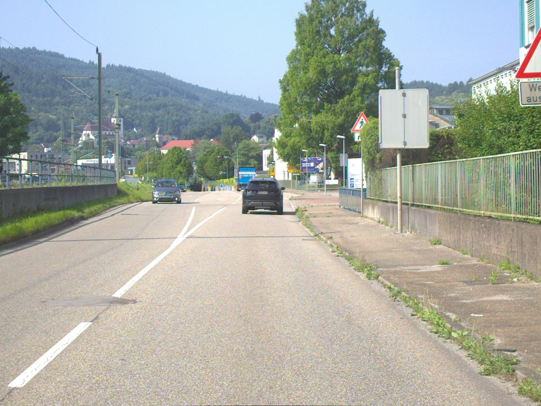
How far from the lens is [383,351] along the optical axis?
35.8 feet

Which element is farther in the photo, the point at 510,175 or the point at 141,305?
the point at 510,175

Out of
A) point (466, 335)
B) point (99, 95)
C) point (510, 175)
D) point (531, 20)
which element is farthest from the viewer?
point (99, 95)

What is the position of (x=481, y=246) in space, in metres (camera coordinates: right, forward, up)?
(3.90, 21.36, -0.80)

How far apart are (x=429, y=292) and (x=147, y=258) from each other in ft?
28.4

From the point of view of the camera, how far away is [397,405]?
818 centimetres

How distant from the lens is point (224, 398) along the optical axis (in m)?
8.40

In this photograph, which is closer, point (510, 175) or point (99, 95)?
point (510, 175)

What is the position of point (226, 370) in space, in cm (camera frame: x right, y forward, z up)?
(-36, 954, -137)

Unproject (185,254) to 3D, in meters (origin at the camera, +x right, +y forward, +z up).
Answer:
(-1.77, 24.13, -1.07)

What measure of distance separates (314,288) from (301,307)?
2590mm

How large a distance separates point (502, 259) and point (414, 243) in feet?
23.6

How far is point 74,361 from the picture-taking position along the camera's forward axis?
9.87m

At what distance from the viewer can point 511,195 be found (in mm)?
19401

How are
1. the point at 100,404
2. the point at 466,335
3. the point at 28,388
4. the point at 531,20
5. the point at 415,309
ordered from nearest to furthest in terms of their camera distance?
the point at 100,404 → the point at 28,388 → the point at 466,335 → the point at 415,309 → the point at 531,20

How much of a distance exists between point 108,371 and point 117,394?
3.28ft

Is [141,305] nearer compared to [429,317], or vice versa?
[429,317]

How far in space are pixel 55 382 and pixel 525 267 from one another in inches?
405

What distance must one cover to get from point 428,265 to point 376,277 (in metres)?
2.18

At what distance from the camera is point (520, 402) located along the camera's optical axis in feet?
27.3

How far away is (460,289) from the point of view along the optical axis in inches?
626

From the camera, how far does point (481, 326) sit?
11.8 metres

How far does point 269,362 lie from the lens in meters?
10.1
